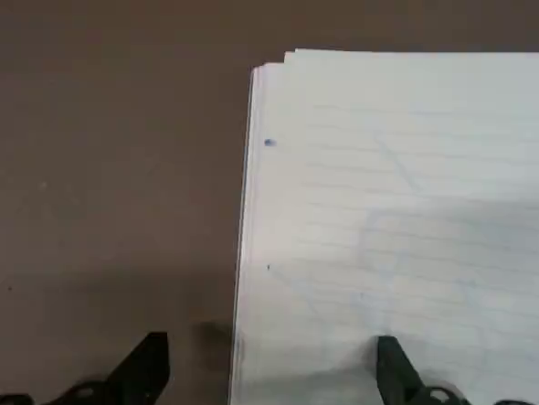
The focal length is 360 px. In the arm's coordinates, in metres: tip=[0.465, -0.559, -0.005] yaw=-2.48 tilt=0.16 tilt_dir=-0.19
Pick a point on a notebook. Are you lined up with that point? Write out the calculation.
Notebook: pixel (414, 197)
Where the gripper would land: (274, 339)
Offset right in the image ≈ 0.058 m
Offset up in the image ≈ 0.061 m
Image right, in the arm's axes = (cos(yaw), sin(yaw)) = (cos(-2.48), sin(-2.48)) = (-0.789, -0.614)
Image up, in the arm's axes = (-sin(yaw), cos(yaw)) = (0.614, -0.789)
Move = offset right * image right + offset up * image up = 0.058 * (-0.789, -0.614) + 0.061 * (0.614, -0.789) = (-0.008, -0.084) m
Target = tip + move = (0.465, -0.559) + (-0.008, -0.084) = (0.457, -0.643) m
Distance to move = sqrt((-0.008)^2 + (-0.084)^2) = 0.084 m
Lined up (within 0.02 m)? 0.084 >= 0.02, so no
